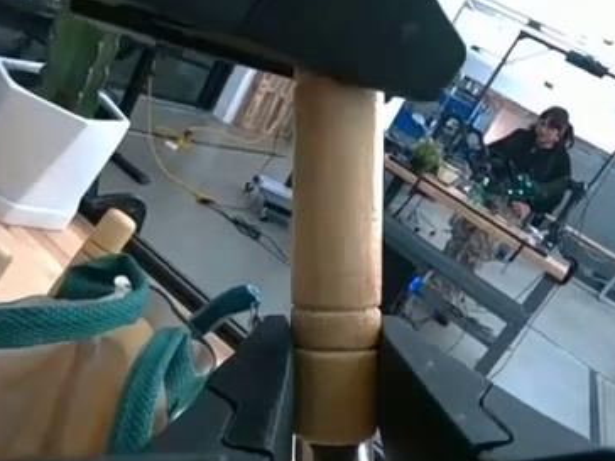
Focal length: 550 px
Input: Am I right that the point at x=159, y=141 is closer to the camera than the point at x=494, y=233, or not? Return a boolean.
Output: false
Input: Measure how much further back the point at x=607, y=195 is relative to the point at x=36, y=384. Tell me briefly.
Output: About 4.5m.
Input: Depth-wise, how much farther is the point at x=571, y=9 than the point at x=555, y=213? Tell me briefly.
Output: Something like 1.0m.
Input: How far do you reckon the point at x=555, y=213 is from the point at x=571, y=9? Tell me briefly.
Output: 2.1m
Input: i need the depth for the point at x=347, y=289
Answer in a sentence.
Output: It's 0.1m away.
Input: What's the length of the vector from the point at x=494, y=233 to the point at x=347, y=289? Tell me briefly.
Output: Estimated: 3.0m.
